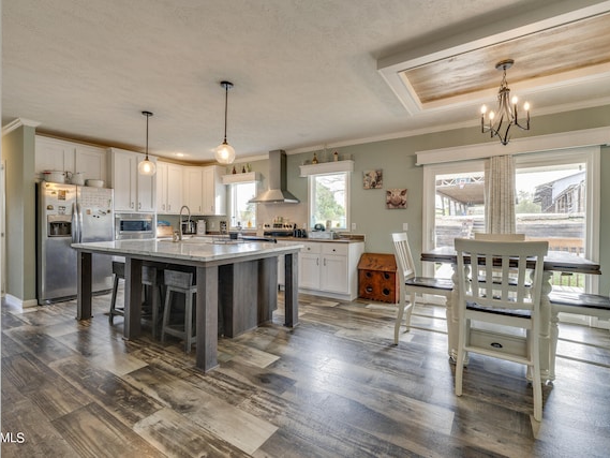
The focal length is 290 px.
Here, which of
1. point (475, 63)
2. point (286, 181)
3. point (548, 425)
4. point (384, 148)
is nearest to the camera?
point (548, 425)

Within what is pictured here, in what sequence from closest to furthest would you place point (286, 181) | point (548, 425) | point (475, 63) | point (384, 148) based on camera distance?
point (548, 425)
point (475, 63)
point (384, 148)
point (286, 181)

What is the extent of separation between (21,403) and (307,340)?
2025mm

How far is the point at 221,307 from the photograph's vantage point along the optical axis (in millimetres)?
2983

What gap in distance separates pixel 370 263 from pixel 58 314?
4.09m

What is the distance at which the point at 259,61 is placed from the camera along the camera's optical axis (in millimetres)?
2447

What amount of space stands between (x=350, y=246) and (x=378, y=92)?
2.12m

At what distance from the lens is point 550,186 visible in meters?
3.43

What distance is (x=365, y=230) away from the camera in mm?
4712

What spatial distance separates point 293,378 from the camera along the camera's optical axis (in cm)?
216

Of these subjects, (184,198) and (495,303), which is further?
(184,198)

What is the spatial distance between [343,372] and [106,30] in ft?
9.75

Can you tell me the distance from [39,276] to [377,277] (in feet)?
15.3

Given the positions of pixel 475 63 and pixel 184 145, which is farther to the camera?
pixel 184 145

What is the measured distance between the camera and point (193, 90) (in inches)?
117

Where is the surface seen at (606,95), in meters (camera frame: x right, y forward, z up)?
(3.16, 3.01, 1.39)

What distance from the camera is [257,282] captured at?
3244 millimetres

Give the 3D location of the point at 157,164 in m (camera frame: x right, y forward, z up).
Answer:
(-2.80, 5.65, 1.22)

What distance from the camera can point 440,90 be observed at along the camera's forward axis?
316 cm

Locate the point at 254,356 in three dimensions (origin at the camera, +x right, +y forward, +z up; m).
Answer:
(-0.42, 2.51, -1.08)

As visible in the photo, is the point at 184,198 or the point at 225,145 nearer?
the point at 225,145

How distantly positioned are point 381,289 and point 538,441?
9.06ft

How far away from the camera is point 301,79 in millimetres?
2746
